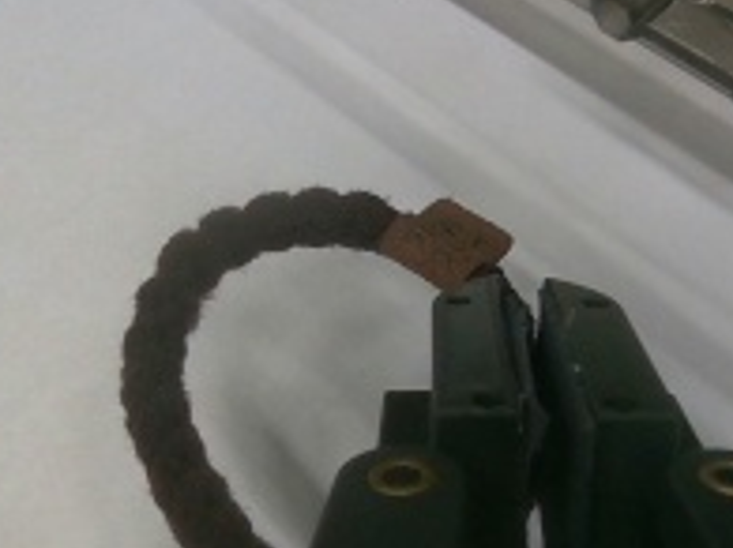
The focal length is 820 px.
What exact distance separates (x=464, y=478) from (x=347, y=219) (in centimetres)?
4.4

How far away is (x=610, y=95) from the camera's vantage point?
0.17 meters

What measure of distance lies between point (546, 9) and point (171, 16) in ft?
0.28

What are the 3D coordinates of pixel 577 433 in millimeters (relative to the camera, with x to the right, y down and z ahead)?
(20, 15, 75)

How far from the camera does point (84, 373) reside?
0.15 m

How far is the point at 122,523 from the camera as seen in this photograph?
0.14 metres

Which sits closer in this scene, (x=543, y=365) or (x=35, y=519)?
(x=543, y=365)

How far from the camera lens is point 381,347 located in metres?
0.15

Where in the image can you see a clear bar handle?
(712, 35)

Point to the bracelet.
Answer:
[155,350]

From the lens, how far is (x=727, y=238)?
15.2 cm

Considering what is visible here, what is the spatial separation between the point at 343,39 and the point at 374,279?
0.06 meters

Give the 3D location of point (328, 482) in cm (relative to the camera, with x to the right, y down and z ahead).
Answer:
(-0.6, 3.5, 13.6)

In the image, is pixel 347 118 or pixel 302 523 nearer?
pixel 302 523

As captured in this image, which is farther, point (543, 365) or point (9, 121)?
point (9, 121)

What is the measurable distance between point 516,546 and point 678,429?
0.02 meters

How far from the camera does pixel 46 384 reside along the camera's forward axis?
0.492ft

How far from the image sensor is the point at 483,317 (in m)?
0.09

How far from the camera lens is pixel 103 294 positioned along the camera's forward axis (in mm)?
158
